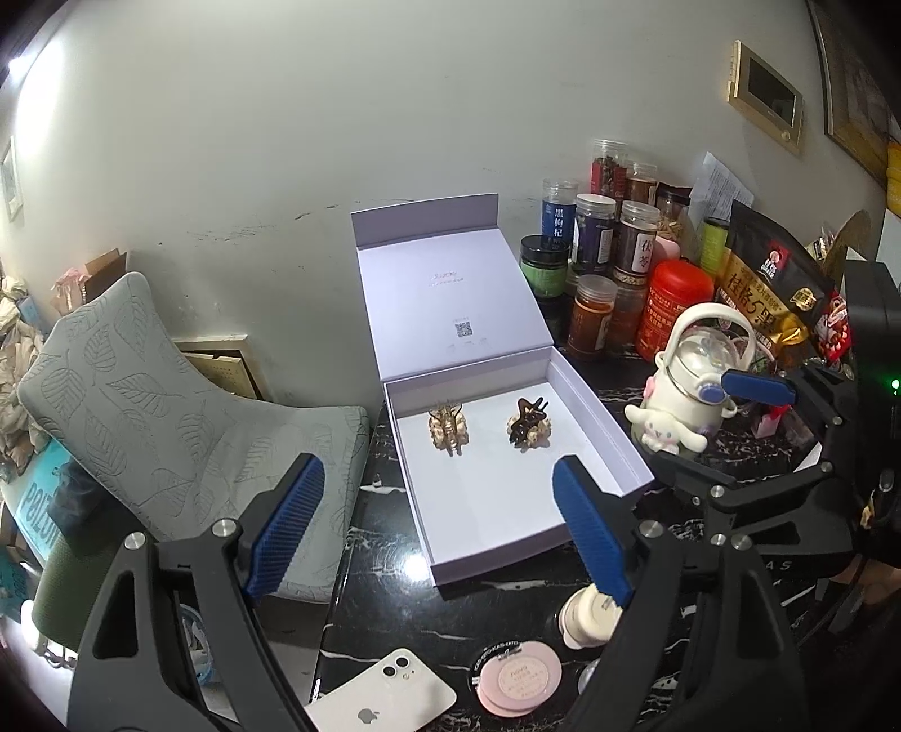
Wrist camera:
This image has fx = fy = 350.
Identify the one closer to the camera: the grey chair located at (x=169, y=405) or the red canister located at (x=673, y=307). Tell me briefly.

Should be the red canister.

Give me the depth of the open lavender box located at (x=597, y=416). Give it in meters. Tell me briefly.

Depth: 0.359 m.

Judging by the image, how wide do you think the gold hair clip located at (x=448, y=428) is? Give it in meters. Tell me briefly.

0.042 m, roughly.

How far is the dark brown clip located at (x=528, y=425) away from the gold hair clip located at (x=448, y=428)? Give it in meters. Tell me briefly.

Close to 0.090 m.

how far between the open lavender box located at (x=597, y=416) and the grey chair located at (x=169, y=405)
Give it in meters. Tell me briefly.

Approximately 0.810 m.

